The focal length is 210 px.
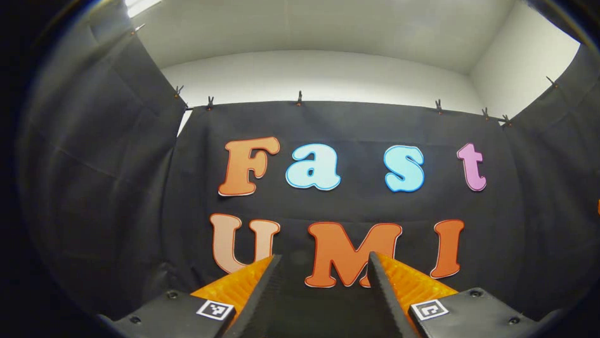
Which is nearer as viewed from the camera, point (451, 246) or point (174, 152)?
point (451, 246)

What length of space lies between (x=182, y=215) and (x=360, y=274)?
28.54 inches

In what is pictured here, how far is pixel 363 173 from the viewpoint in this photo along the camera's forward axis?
0.73 m

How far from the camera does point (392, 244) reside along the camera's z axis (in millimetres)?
603

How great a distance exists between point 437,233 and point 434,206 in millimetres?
121

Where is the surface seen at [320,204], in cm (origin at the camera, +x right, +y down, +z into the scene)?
(7.1, 14.2, 70.5)

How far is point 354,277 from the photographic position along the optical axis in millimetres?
574

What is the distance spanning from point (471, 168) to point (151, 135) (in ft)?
4.68

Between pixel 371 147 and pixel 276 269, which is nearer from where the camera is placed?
pixel 276 269

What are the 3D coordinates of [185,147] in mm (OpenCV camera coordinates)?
(-541, -112, 842)

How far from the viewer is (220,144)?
85.7 centimetres

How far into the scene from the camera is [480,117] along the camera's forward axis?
32.88 inches

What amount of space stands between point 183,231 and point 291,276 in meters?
0.47

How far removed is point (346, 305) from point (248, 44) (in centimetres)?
249.3

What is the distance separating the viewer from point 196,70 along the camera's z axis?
5.783ft

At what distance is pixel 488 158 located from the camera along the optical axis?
708 millimetres

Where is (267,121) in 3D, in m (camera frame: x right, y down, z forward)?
(-0.151, -0.243, 0.885)

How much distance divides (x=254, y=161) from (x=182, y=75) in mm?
1859

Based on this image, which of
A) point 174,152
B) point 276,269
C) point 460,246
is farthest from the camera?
point 174,152

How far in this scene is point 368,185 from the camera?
707 mm

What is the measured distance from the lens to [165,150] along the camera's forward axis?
77.9 centimetres

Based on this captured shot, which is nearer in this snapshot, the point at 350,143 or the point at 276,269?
the point at 276,269

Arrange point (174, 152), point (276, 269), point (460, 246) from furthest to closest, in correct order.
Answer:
1. point (174, 152)
2. point (460, 246)
3. point (276, 269)
